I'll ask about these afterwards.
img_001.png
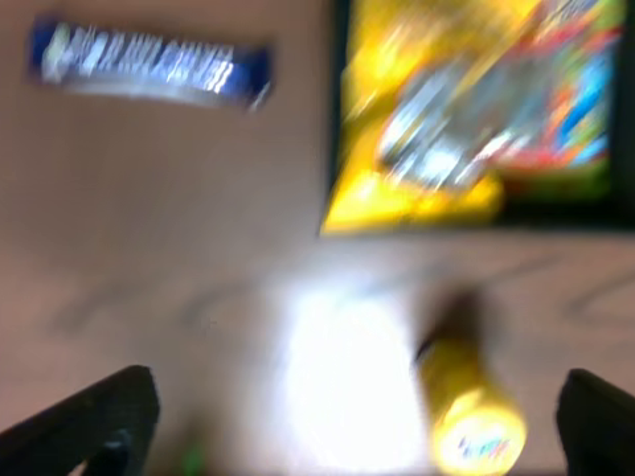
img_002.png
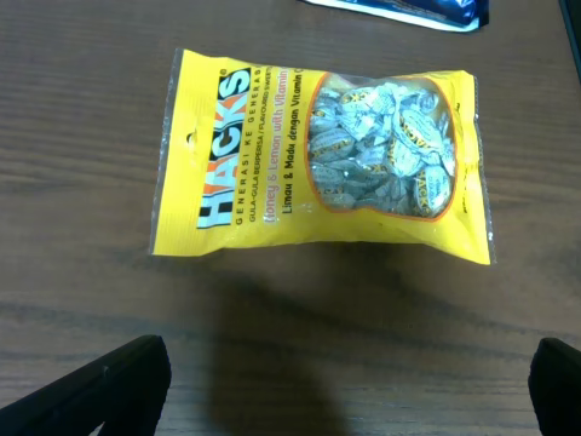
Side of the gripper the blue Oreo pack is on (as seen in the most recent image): right
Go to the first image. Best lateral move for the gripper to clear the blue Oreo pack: right.
